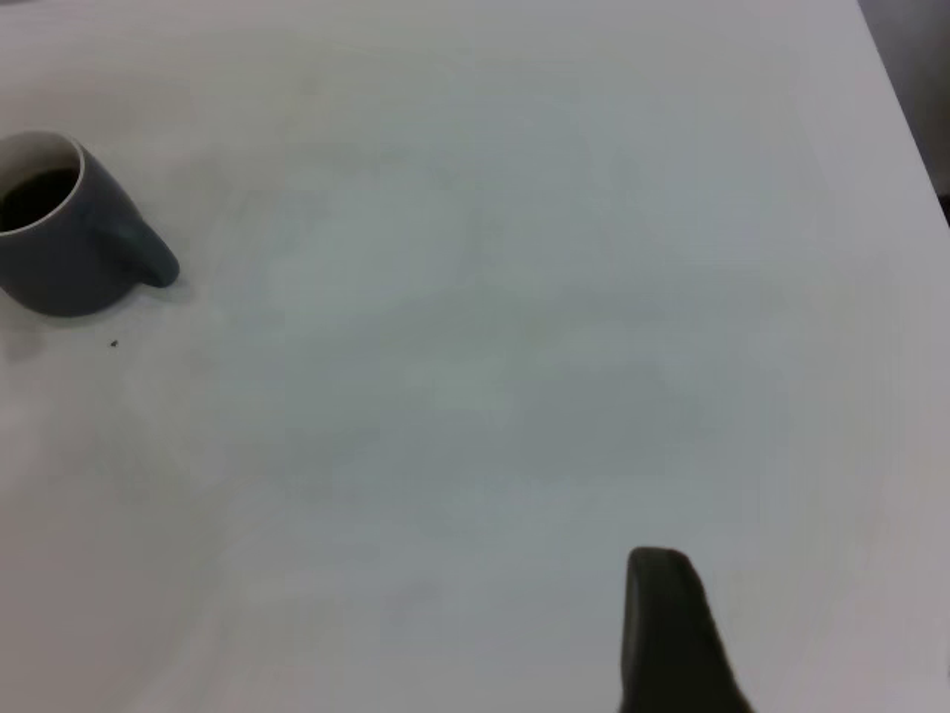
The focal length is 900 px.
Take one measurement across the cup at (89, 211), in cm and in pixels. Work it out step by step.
True size ~ 10.2 cm
Endpoints: (89, 153), (89, 314)
Size in the image = 314 - 153 = 161 px
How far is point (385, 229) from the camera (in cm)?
59.2
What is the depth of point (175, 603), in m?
0.480
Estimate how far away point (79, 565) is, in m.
0.494
